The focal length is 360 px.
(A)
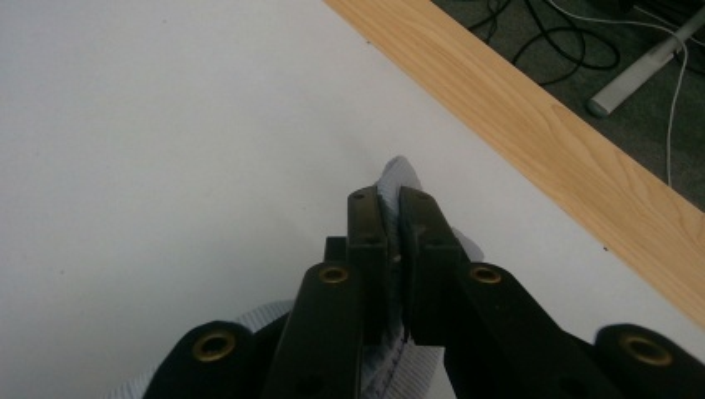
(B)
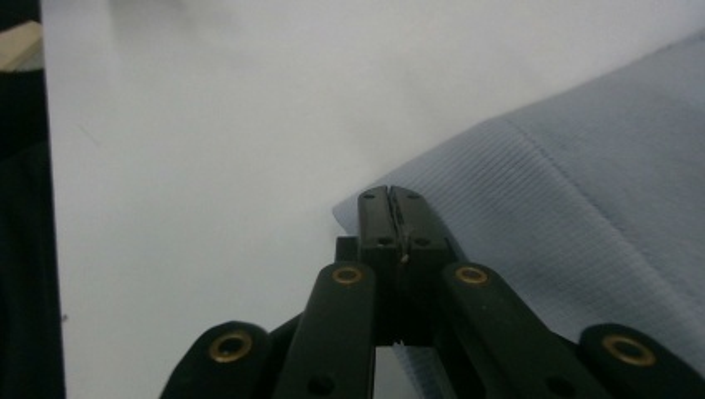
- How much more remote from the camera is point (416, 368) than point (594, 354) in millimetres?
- approx. 27 millimetres
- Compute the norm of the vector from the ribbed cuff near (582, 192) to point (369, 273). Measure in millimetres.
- approx. 62 millimetres
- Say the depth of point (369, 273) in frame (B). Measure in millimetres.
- approx. 72 millimetres
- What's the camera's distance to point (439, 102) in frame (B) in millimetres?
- approx. 139 millimetres
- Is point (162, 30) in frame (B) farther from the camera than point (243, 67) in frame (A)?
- no
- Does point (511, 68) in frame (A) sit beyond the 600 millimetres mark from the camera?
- no
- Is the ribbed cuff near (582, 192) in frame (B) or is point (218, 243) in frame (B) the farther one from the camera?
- point (218, 243) in frame (B)
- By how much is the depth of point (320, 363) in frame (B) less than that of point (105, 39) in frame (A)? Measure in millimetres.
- 183 millimetres
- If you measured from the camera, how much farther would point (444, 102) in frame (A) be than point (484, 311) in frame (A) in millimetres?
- approx. 206 millimetres
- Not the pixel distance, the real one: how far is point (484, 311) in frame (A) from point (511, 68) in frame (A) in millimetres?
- approx. 282 millimetres
